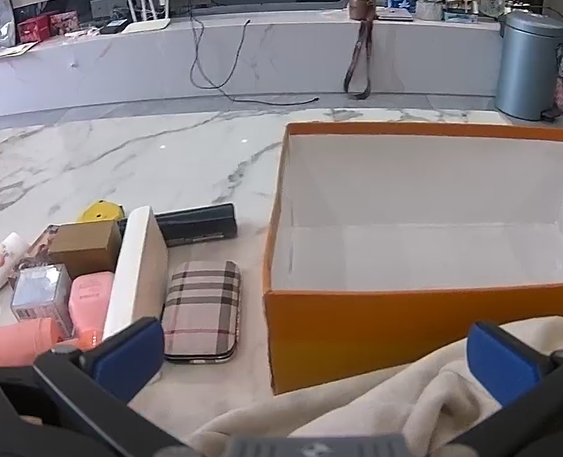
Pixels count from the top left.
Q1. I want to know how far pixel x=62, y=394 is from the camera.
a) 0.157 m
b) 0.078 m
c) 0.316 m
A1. b

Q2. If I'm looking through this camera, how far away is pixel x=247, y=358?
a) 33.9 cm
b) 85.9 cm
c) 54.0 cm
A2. a

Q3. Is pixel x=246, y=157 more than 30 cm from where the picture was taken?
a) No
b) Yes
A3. b

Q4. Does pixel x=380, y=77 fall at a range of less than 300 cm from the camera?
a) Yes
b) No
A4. a

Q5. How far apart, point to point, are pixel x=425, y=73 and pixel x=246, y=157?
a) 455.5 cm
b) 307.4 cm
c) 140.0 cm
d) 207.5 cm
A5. c

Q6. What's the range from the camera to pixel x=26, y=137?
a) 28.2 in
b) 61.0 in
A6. a

